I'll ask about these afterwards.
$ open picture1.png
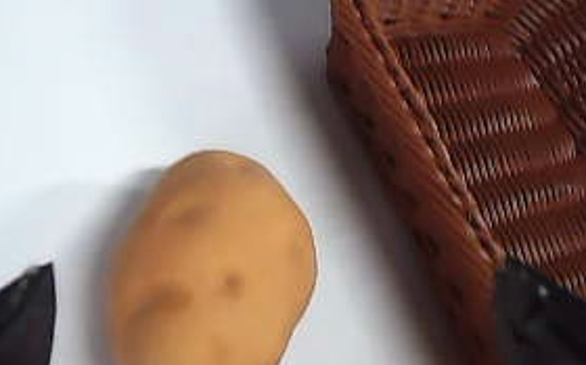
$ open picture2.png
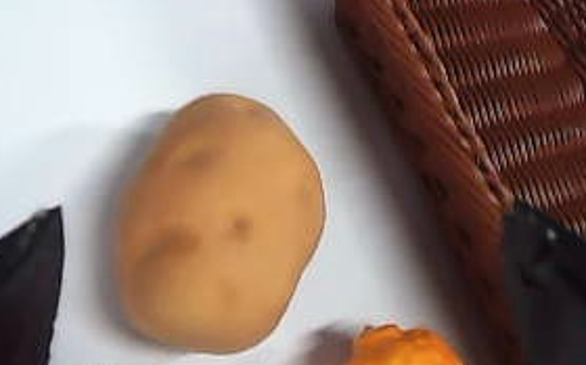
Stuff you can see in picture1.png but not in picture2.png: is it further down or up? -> up
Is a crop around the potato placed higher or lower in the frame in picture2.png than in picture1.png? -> higher
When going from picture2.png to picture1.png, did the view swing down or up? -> up
